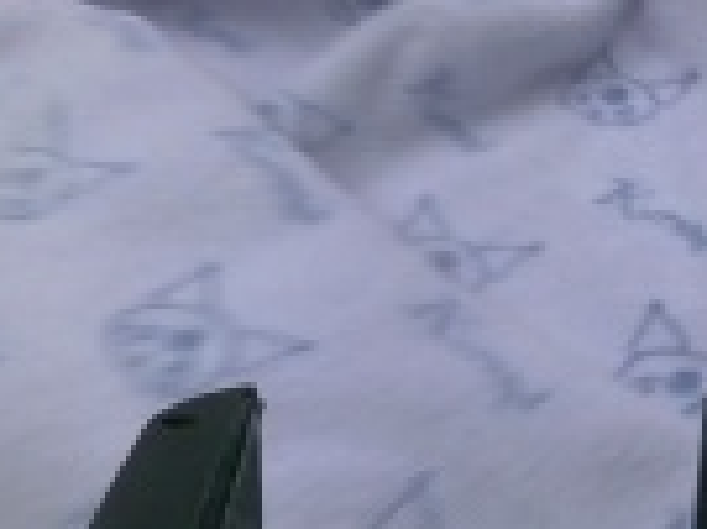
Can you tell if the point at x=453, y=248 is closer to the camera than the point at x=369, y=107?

yes

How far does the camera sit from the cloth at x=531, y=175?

Close to 24.6 cm.

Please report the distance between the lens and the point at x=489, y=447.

I'd estimate 19.5 cm.

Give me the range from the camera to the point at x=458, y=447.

Looks like 19.6 cm.

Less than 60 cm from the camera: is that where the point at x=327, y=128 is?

yes

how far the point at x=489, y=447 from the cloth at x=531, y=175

About 7.3 cm, straight-line.

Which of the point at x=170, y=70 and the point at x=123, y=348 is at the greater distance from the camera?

The point at x=170, y=70 is farther.

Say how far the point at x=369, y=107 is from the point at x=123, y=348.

The distance is about 8.6 cm.

